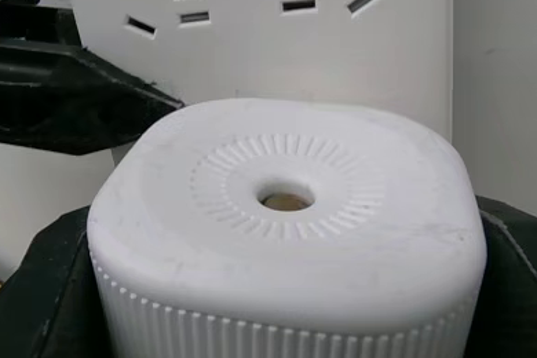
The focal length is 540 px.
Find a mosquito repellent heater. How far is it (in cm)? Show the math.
Position in the image: (285, 252)
Edge pixels: (99, 292), (478, 292)
Size in pixels = 478 - 99 = 379 px
Physical size ≈ 4.9 cm
Distance from the camera = focal length · physical size / size in pixels = 540 · 4.9 / 379 = 7.0 cm
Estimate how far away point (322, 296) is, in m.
0.063
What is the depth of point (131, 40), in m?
0.127
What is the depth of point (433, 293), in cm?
6.4
